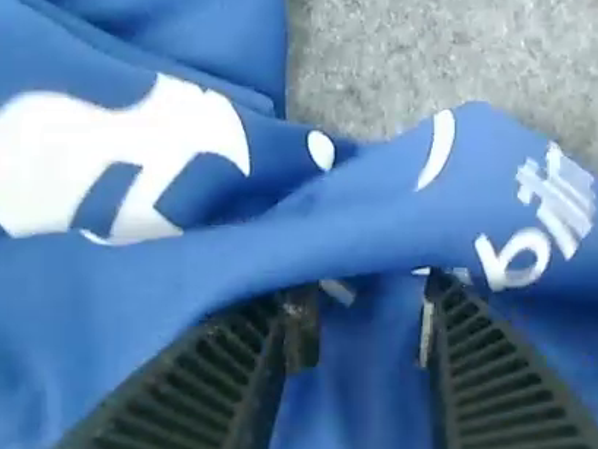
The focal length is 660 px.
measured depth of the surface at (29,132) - 14 cm.
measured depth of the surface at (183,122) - 14 cm.
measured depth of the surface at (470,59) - 18 cm.
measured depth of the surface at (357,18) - 17 cm.
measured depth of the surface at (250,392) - 10 cm.
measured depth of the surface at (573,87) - 18 cm.
